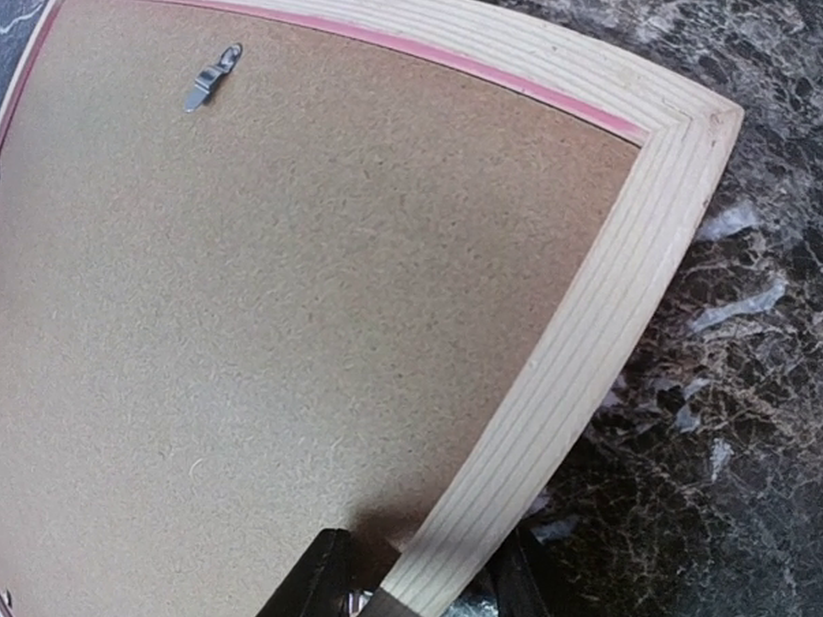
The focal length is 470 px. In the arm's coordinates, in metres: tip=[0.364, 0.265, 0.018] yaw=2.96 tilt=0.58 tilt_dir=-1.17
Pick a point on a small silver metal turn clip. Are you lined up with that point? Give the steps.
Small silver metal turn clip: pixel (209, 78)
Going straight down, the gripper lands at: (424, 549)
Gap right in the image: about -0.066 m
Gap up in the image: about 0.124 m
Image right, in the arm's axes = (cos(yaw), sin(yaw)) = (cos(2.96), sin(2.96)) = (-0.984, 0.181)
Image up, in the arm's axes = (-sin(yaw), cos(yaw)) = (-0.181, -0.984)
Move = gap right * image right + gap up * image up = -0.066 * (-0.984, 0.181) + 0.124 * (-0.181, -0.984) = (0.043, -0.134) m
New position = tip + move = (0.364, 0.265) + (0.043, -0.134) = (0.407, 0.131) m
Distance to move = sqrt(0.043^2 + (-0.134)^2) = 0.141 m
Lined up (within 0.02 m)? 0.141 >= 0.02, so no
